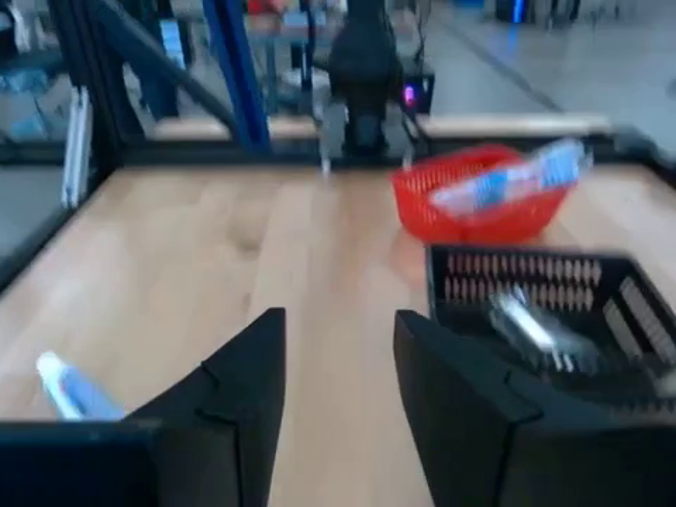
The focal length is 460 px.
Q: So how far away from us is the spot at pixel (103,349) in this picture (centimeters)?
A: approx. 34.4 cm
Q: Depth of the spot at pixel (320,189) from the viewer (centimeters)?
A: approx. 56.9 cm
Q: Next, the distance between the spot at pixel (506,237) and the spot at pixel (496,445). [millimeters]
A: approx. 424 mm
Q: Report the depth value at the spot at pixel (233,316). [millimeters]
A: approx. 380 mm
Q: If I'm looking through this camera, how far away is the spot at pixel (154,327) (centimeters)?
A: approx. 36.7 cm
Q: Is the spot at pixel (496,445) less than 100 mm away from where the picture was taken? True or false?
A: true
